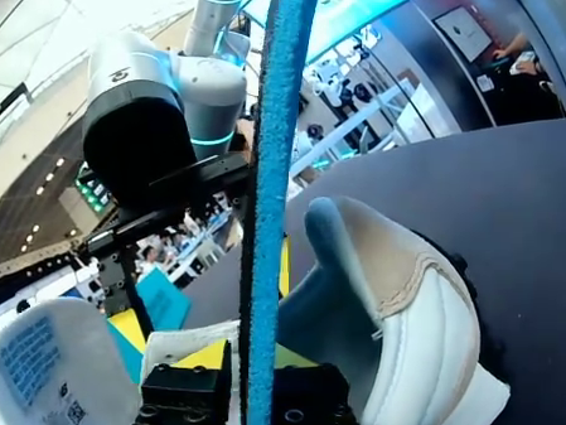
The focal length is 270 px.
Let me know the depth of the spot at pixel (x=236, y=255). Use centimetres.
It's 81.0 cm away.

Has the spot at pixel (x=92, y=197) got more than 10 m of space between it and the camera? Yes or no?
No.

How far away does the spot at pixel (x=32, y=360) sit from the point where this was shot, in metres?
That's 0.056 m.

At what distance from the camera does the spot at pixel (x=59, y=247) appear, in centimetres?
The spot at pixel (x=59, y=247) sits about 519.6 cm away.

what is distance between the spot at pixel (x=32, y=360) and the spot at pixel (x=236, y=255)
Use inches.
My estimate is 29.9 in.

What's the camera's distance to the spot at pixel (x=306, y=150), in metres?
Somewhere near 2.275 m.

